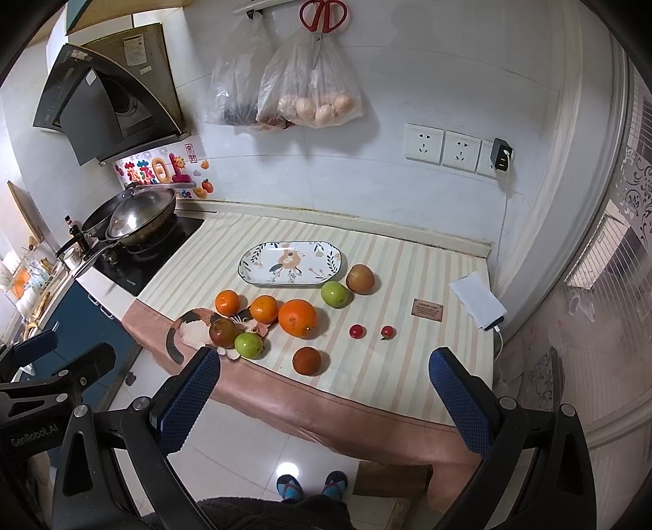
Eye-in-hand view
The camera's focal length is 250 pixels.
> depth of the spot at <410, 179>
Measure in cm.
The spot at <410, 179> sits about 58 cm away.
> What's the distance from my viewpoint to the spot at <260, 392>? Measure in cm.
Maybe 45 cm.
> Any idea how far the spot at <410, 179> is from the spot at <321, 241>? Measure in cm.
I get 29 cm.
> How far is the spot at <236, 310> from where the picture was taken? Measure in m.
0.58 m or so.
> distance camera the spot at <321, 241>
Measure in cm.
Depth: 69 cm.
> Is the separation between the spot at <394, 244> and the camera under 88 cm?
Yes.
